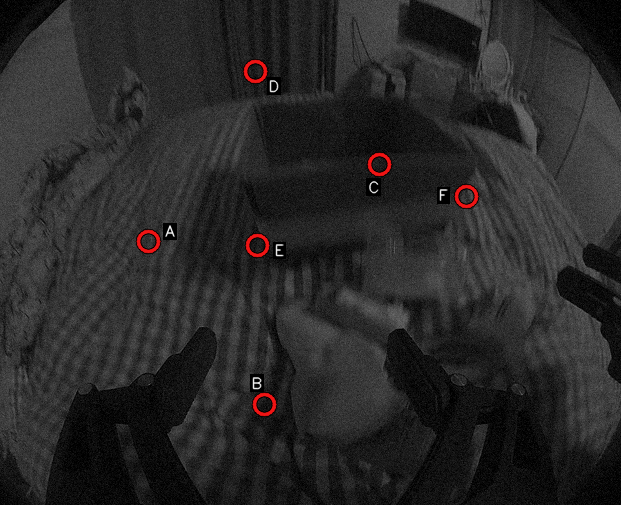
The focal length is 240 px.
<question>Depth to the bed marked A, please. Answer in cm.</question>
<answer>25.9 cm</answer>
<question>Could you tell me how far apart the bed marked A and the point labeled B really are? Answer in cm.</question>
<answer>23.7 cm</answer>
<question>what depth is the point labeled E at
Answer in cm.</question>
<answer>25.6 cm</answer>
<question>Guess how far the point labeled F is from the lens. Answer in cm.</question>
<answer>28.3 cm</answer>
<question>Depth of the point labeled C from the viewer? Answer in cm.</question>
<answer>15.6 cm</answer>
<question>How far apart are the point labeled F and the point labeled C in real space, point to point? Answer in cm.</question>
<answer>23.0 cm</answer>
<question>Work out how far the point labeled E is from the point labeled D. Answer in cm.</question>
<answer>199.0 cm</answer>
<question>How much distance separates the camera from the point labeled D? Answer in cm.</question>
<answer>145.1 cm</answer>
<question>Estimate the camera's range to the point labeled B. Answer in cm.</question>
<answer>16.9 cm</answer>
